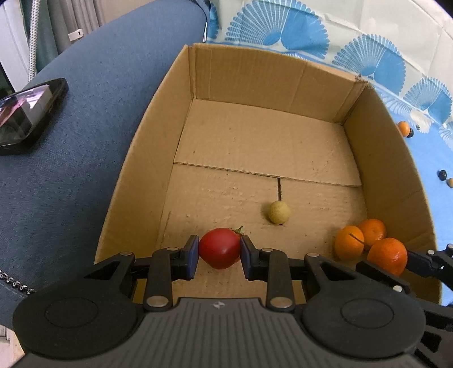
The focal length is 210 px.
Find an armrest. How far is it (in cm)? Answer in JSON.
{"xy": [84, 113], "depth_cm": 14.9}
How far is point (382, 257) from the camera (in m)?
0.124
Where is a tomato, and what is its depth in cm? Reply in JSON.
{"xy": [219, 249], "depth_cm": 13.5}
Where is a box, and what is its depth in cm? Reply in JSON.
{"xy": [254, 82], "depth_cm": 28.3}
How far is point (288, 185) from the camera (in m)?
0.259
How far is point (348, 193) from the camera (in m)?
0.255
